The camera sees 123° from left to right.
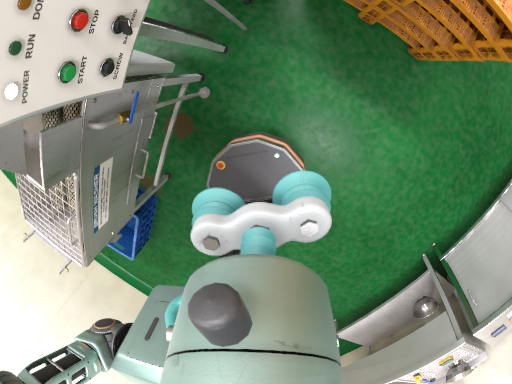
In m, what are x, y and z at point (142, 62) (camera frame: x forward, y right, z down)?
(0.725, -0.419, -0.478)

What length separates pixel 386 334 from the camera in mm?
1935

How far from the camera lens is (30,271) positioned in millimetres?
1595

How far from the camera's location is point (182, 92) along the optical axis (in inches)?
45.69

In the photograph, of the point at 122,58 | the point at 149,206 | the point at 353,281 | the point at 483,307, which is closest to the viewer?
the point at 122,58

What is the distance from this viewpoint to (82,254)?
2.619 ft

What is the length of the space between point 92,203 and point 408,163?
5.664 feet

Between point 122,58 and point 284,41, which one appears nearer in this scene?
point 122,58

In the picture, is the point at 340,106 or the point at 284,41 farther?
the point at 340,106

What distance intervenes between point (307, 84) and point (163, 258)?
1918 millimetres

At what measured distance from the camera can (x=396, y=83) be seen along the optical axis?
112.6cm

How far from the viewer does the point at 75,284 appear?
187.5 centimetres

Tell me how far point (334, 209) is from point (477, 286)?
1197mm

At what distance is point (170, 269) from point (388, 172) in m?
2.074

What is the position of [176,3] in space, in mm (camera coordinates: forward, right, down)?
(1082, -484, -1147)

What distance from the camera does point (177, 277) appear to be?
7.254 ft

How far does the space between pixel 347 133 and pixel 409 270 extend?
138.8 centimetres

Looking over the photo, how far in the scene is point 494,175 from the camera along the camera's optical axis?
1.206 metres

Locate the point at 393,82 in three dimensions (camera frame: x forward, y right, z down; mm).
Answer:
(1128, 797, -635)

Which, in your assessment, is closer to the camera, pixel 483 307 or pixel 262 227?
pixel 262 227

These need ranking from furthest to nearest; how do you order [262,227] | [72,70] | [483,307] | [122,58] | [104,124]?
[483,307] → [104,124] → [122,58] → [72,70] → [262,227]

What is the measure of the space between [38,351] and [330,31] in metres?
3.292

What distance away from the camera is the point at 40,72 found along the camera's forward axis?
19.7 cm
